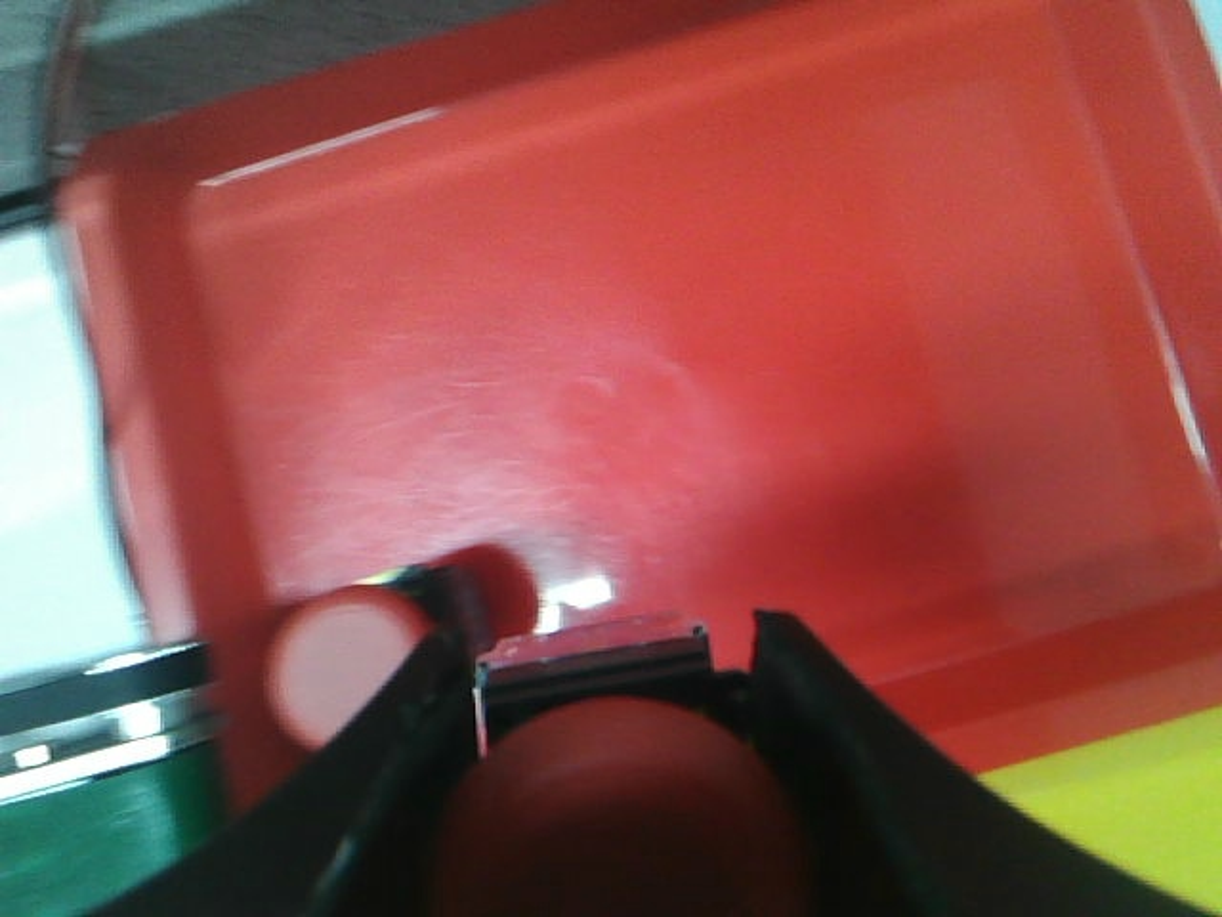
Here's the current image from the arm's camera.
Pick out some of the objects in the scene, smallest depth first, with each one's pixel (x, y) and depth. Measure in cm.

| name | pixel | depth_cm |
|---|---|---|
| green container | [109, 770] | 23.2 |
| yellow object | [1148, 801] | 27.3 |
| red plastic tray | [896, 327] | 29.1 |

